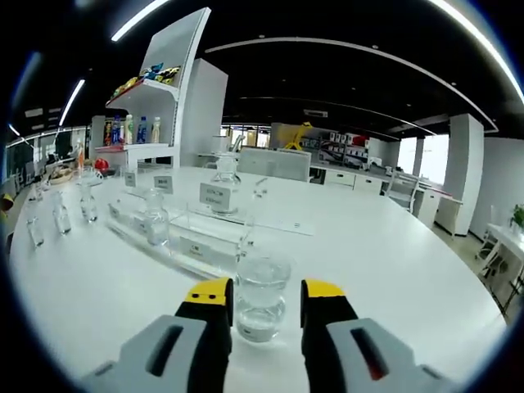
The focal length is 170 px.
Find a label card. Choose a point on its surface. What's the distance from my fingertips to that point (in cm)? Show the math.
Where the fingertips would meet: pixel (283, 267), depth ~ 12.8 cm
Label card: pixel (214, 196), depth ~ 23.0 cm
Forward = object depth - fingertip depth = 23.0 - 12.8 = 10.2 cm
Right of the fingertips ~ -8.6 cm
Down from the fingertips ~ -5.7 cm
Total distance = sqrt(forward**2 + right**2 + down**2) = sqrt(10.2**2 + (-8.6)**2 + (-5.7)**2) = 14.5 cm
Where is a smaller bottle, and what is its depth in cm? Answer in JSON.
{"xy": [155, 131], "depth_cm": 86.6}
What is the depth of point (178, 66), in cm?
79.7
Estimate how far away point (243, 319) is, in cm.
11.0
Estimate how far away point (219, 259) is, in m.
0.20
